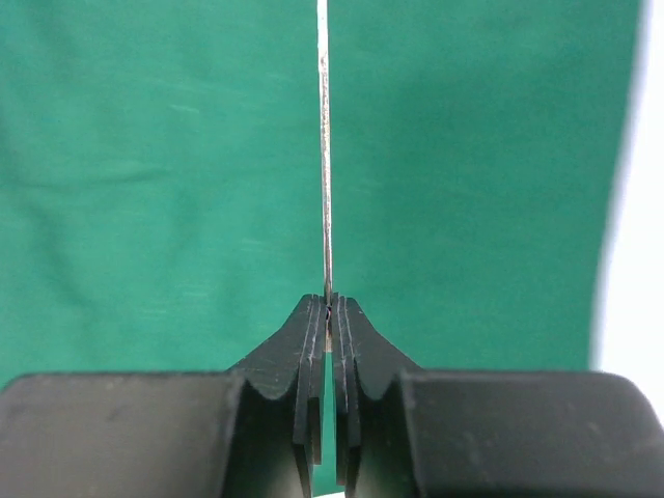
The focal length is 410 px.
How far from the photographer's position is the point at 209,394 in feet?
0.104

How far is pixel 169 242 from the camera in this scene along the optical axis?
264 millimetres

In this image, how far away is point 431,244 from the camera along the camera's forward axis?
284mm

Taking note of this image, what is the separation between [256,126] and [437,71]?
0.375 ft

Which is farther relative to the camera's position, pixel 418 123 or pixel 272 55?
pixel 418 123

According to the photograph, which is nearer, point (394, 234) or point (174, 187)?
point (174, 187)

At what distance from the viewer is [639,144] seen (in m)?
0.276

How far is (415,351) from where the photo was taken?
31.2 cm

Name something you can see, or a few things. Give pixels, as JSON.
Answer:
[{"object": "slim steel instrument", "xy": [324, 156]}]

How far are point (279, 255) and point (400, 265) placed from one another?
8.5 centimetres

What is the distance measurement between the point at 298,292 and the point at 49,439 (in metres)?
0.256

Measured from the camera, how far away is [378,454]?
51 mm

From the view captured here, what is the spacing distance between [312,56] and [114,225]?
16.1 centimetres

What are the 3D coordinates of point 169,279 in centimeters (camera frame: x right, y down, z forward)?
(-10.7, 2.1, 27.2)

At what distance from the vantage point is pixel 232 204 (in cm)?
26.0

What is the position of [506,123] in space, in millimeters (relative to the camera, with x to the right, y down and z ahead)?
(114, -80, 261)

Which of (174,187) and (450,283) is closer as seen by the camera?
(174,187)

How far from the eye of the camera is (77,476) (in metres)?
0.028
